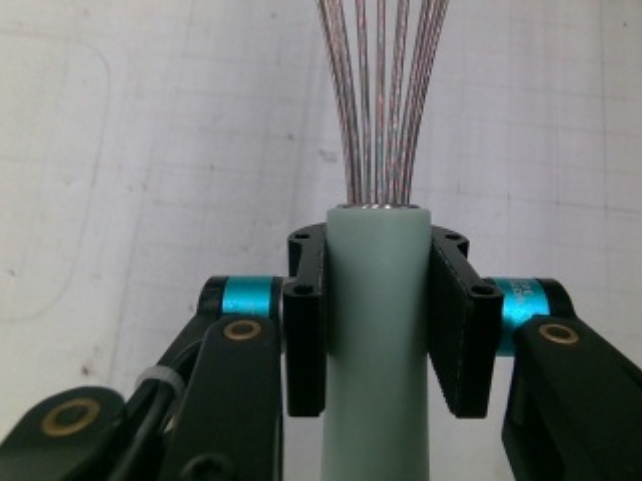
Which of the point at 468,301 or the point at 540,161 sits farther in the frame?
the point at 540,161

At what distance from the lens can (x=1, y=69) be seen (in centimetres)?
22.4

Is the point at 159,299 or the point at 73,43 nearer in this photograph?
the point at 159,299

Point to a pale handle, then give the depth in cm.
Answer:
(378, 331), 7.5 cm

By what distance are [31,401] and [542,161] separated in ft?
0.853

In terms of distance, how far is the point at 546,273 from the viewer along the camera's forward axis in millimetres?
199

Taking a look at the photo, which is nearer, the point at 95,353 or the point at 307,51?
the point at 95,353

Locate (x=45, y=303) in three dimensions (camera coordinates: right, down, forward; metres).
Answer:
(-0.126, 0.029, 0.200)

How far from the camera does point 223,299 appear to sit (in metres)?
0.072

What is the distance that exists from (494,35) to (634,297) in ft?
0.481

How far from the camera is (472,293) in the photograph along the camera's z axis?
0.067m

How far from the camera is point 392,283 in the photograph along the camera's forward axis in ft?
0.248

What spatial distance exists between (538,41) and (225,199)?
18.0cm

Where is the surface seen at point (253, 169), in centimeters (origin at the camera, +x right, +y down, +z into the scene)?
(-3.2, -3.4, 21.1)

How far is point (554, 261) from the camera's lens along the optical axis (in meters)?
0.200

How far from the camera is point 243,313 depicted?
7.2 centimetres

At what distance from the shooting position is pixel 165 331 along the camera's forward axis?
0.197m

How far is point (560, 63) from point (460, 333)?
8.32 inches

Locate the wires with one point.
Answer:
(386, 91)
